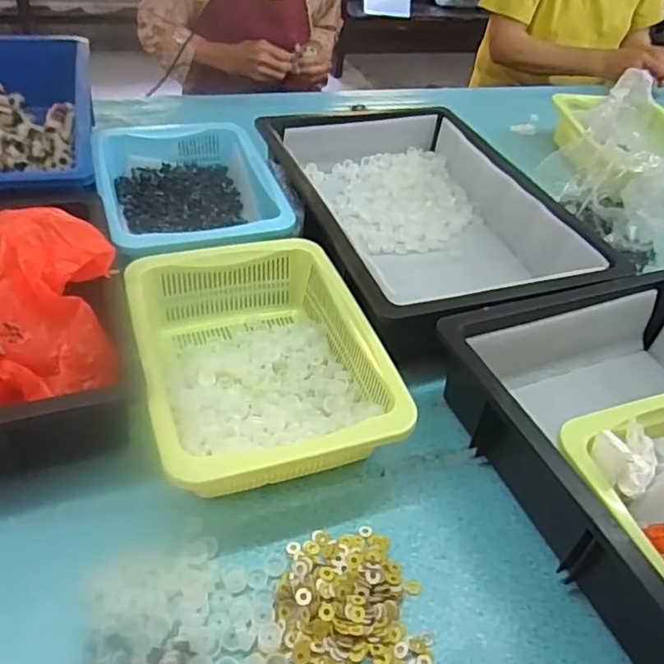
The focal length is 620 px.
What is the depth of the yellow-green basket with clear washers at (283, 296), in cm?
58.3
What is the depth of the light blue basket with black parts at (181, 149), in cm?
78.4
